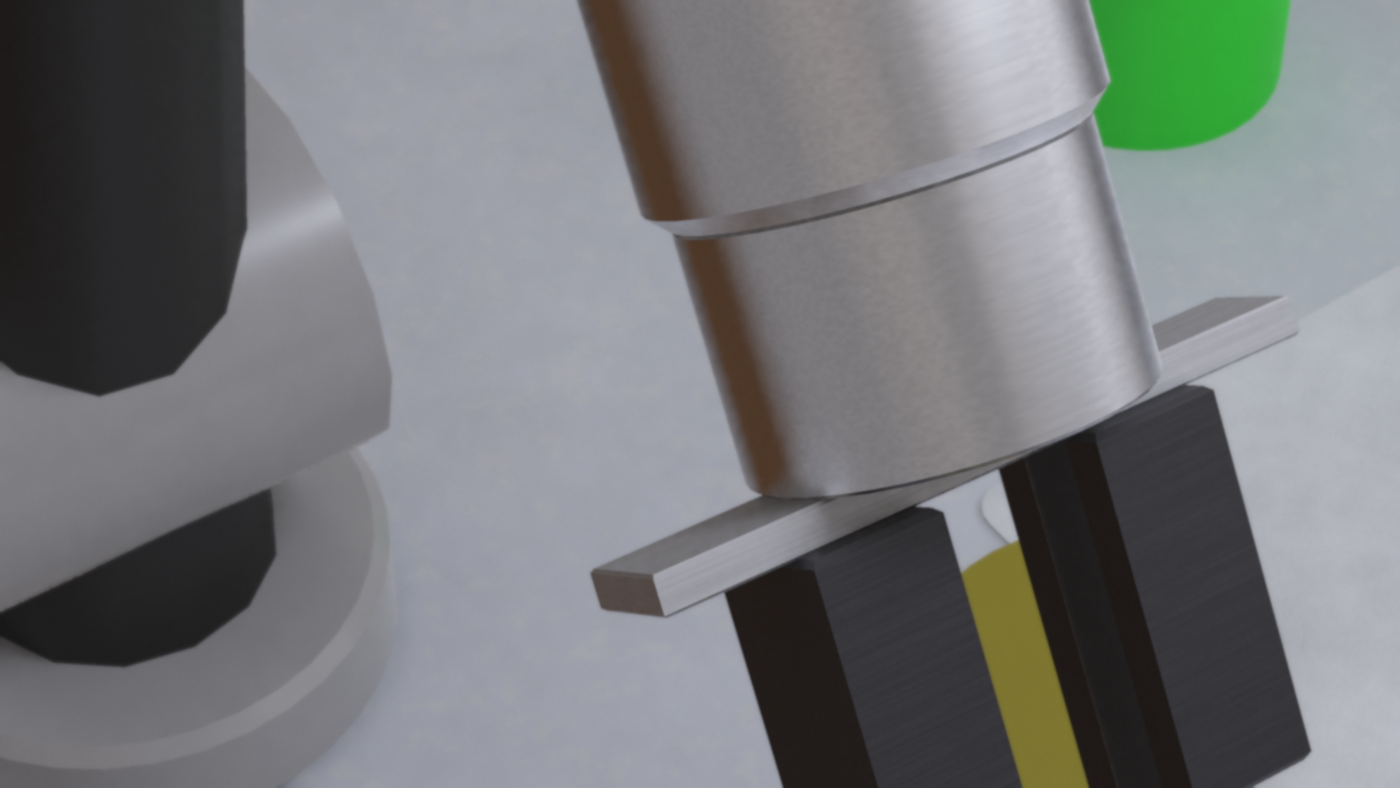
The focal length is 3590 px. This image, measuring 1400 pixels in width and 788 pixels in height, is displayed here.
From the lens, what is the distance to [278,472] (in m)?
0.88

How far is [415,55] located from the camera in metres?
1.13

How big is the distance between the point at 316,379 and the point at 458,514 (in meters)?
0.14

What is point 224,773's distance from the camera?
0.91m

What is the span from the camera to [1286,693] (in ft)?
1.67

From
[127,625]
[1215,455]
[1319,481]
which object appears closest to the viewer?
[1215,455]

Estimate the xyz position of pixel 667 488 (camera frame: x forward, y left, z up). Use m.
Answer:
(1.000, 0.009, -0.026)

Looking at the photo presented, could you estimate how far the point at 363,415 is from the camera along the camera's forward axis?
882mm

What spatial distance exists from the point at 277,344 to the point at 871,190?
0.41m

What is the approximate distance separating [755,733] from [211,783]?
142 mm

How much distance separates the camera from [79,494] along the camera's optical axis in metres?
0.84

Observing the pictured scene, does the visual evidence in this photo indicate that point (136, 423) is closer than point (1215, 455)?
No

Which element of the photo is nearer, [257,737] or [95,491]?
[95,491]

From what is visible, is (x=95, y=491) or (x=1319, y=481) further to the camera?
(x=1319, y=481)

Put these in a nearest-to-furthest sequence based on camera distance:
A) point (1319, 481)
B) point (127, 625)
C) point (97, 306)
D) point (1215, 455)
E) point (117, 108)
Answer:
point (1215, 455) < point (117, 108) < point (97, 306) < point (127, 625) < point (1319, 481)

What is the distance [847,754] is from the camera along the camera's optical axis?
0.48 metres

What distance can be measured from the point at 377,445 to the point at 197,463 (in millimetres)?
160

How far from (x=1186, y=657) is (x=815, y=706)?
0.185 feet

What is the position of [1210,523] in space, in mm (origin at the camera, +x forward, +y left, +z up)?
(501, -71, -18)

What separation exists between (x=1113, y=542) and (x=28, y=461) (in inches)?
15.57

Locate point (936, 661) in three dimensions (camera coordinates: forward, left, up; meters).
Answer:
(0.477, -0.031, -0.036)

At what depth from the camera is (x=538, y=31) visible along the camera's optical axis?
44.61 inches

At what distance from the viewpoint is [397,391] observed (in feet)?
3.37
